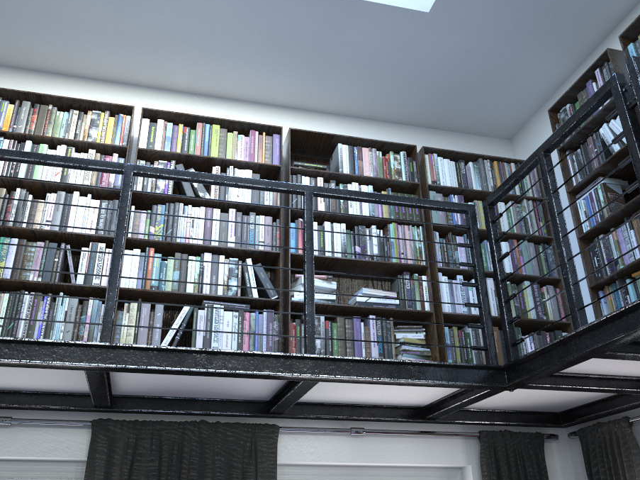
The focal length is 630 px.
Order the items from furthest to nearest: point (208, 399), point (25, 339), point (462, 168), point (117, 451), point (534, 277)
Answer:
point (462, 168) → point (534, 277) → point (208, 399) → point (117, 451) → point (25, 339)

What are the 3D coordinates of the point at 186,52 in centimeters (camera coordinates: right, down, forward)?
(-82, -116, 382)

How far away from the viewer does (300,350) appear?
11.0 ft

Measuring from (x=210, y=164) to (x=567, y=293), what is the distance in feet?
7.08

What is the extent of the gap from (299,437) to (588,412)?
1.64 m

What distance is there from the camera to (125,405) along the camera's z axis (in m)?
3.20

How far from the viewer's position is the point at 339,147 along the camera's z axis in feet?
13.0

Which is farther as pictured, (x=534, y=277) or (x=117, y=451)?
(x=534, y=277)

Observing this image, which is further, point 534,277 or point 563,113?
point 534,277

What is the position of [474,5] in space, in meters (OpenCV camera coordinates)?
(0.87, -1.33, 3.55)

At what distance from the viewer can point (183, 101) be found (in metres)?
4.14

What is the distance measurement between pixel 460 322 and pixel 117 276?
82.8 inches

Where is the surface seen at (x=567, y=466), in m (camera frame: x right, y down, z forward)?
(1.45, 1.33, 3.76)

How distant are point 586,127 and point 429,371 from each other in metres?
1.71

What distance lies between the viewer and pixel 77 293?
326cm

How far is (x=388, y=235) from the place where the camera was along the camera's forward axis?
381cm

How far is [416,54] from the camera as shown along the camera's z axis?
153 inches

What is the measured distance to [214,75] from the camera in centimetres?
403

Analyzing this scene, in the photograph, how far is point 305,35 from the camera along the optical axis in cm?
372

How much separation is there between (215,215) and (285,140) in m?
0.76

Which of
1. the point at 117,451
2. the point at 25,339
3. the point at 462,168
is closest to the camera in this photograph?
the point at 25,339

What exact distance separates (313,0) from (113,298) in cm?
201

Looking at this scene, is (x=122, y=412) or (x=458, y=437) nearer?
(x=122, y=412)
